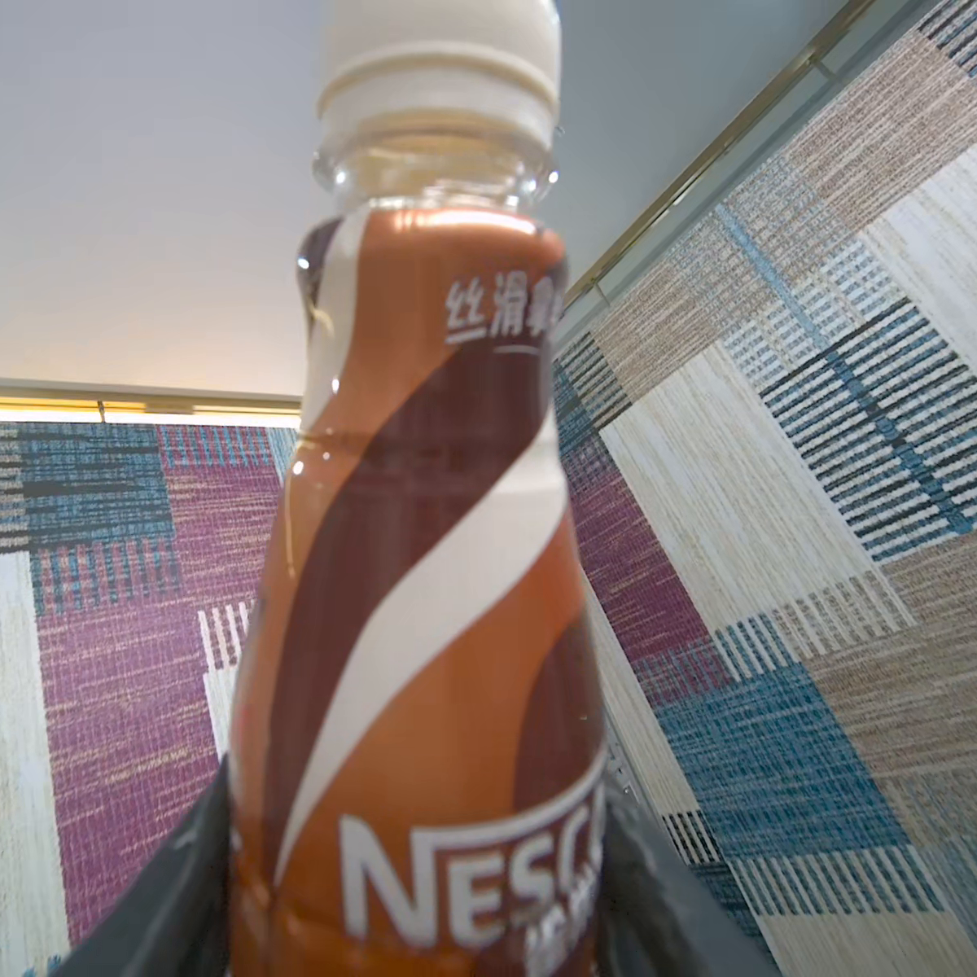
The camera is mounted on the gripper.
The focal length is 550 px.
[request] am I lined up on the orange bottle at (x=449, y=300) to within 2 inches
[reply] Nope.
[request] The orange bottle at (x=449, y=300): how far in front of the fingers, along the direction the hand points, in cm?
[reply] 0.5 centimetres.
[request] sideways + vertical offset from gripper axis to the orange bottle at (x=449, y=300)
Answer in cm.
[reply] Right by 0.5 centimetres; up by 7.6 centimetres.
